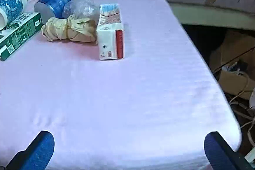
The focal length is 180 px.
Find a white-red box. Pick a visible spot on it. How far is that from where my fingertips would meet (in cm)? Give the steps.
Where the fingertips would meet: at (130, 129), depth ≈ 12.9 cm
White-red box: at (111, 36), depth ≈ 23.7 cm
Ahead = object depth − fingertip depth = 23.7 − 12.9 = 10.8 cm
Right of the fingertips ≈ -2.5 cm
Down from the fingertips ≈ -9.7 cm
Straight-line distance = √(ahead² + right² + down²) = √(10.8² + (-2.5)² + (-9.7)²) = 14.7 cm
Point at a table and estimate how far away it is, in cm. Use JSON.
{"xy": [98, 113], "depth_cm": 20.1}
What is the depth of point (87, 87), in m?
0.23
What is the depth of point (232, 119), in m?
0.19
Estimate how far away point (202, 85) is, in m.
0.23
